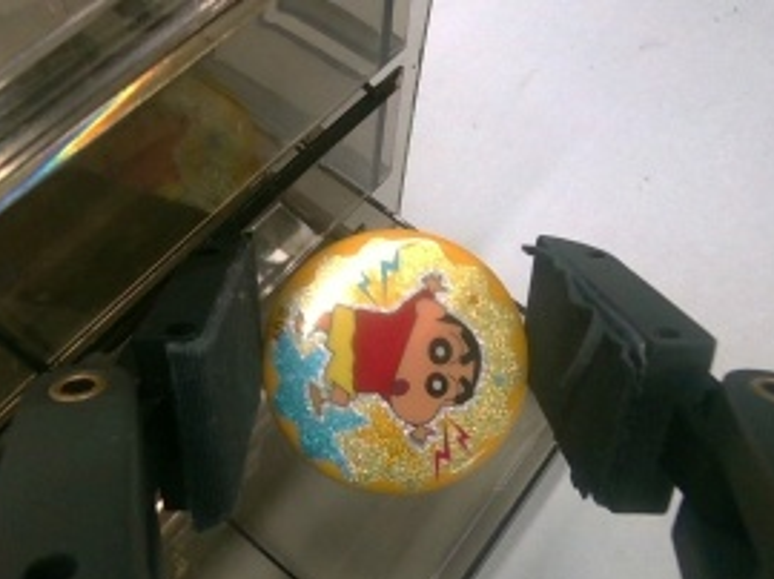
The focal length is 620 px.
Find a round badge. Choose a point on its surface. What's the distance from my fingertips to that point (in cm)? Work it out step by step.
Where the fingertips would meet: pixel (380, 317), depth ≈ 10.8 cm
Round badge: pixel (397, 333), depth ≈ 9.2 cm
Forward = object depth - fingertip depth = 9.2 - 10.8 = -1.6 cm
Right of the fingertips ≈ 0.2 cm
Down from the fingertips ≈ 0.3 cm
Straight-line distance = √(forward² + right² + down²) = √((-1.6)² + 0.2² + 0.3²) = 1.6 cm
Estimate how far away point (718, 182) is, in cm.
18.8
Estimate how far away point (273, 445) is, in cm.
14.9
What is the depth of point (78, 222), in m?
0.072
